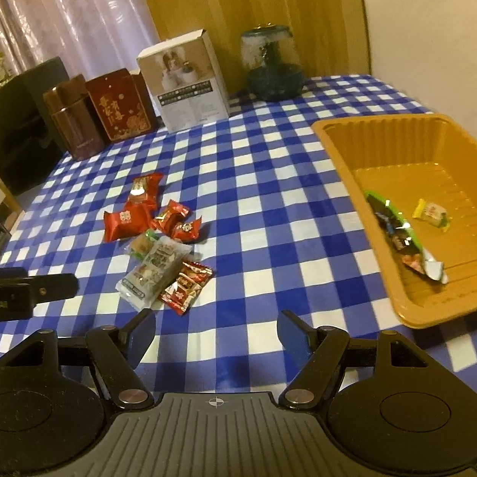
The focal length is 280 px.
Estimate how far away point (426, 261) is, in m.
0.189
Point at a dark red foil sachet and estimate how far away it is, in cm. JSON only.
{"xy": [186, 287], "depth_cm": 27.1}
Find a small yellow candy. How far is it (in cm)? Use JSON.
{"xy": [430, 214], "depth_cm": 23.4}
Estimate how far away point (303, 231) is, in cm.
28.8
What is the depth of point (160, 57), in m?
0.435
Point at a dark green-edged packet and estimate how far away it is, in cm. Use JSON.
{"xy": [393, 223], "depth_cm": 22.5}
